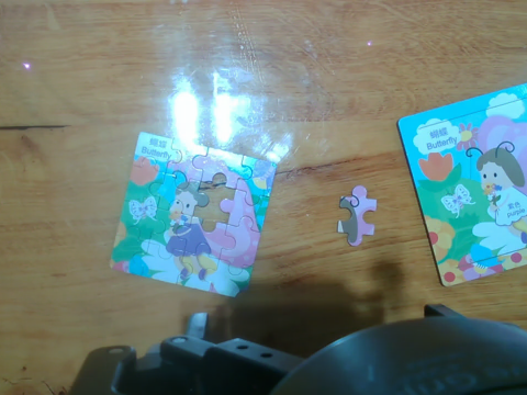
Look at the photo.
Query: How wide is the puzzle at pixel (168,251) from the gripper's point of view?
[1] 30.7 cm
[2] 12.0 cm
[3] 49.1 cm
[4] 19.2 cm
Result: 2
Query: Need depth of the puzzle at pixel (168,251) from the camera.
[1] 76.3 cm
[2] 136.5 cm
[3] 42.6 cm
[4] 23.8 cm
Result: 3
